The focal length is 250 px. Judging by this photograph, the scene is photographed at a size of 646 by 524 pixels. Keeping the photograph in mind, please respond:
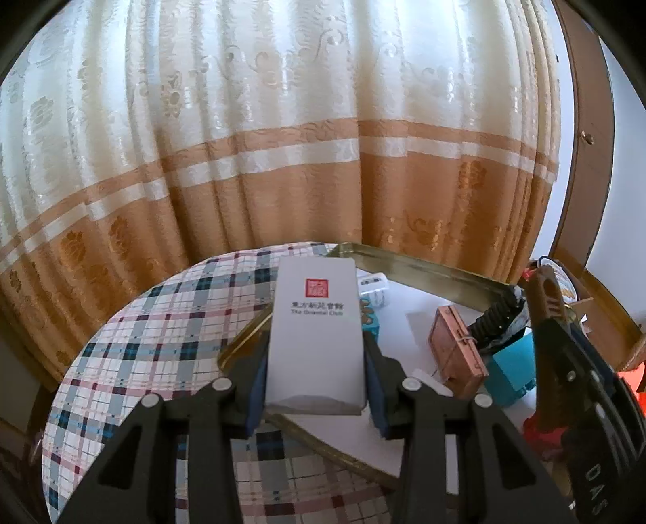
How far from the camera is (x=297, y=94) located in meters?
0.290

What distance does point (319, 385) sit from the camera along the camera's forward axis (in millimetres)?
90

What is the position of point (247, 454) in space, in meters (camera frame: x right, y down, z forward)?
(-0.052, 0.136, 0.147)

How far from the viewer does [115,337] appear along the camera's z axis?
0.230 meters

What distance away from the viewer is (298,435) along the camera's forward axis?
0.407 feet

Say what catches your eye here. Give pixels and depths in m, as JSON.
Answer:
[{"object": "white floor", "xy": [407, 323], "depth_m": 0.229}, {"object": "copper-coloured flat rectangular case", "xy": [456, 343], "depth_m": 0.157}, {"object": "bright blue plastic brick", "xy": [510, 369], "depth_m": 0.134}, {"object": "small white packet", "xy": [373, 284], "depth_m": 0.231}]

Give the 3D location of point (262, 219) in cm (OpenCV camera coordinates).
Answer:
(-8.5, -9.1, 38.2)

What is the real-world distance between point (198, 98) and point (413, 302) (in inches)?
16.07

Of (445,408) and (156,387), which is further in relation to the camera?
(156,387)

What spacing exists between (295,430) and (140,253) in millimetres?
486

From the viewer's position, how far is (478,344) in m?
0.176

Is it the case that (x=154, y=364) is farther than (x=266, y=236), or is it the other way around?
(x=266, y=236)

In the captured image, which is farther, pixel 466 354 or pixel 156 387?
pixel 156 387

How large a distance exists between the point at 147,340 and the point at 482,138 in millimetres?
740

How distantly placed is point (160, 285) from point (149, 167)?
7.54 inches

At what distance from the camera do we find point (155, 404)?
0.060 m

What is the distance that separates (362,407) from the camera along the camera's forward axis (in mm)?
87

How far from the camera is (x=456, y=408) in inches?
2.53
